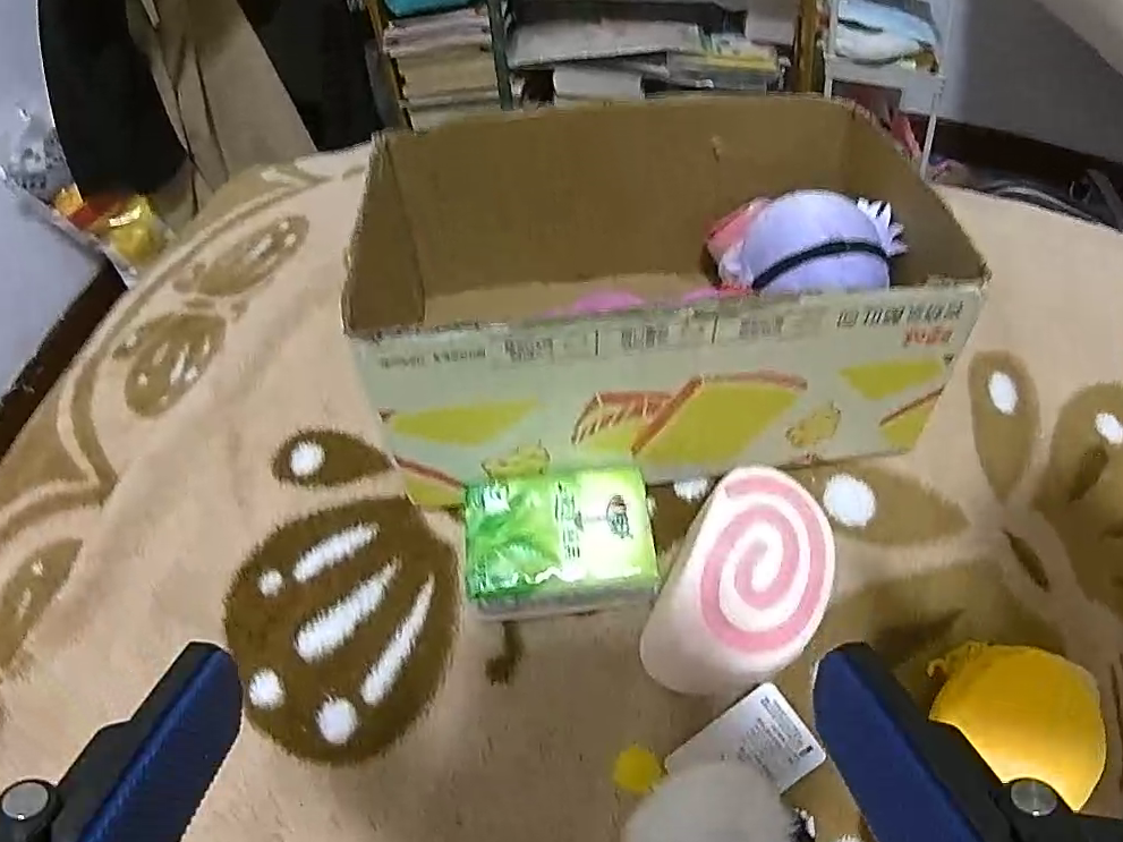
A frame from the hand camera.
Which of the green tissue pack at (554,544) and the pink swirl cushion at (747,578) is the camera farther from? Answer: green tissue pack
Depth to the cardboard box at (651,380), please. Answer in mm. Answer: 250
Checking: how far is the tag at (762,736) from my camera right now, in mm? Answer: 237
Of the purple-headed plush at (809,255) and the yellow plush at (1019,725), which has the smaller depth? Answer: yellow plush
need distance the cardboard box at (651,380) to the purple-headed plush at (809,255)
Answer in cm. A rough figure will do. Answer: 10
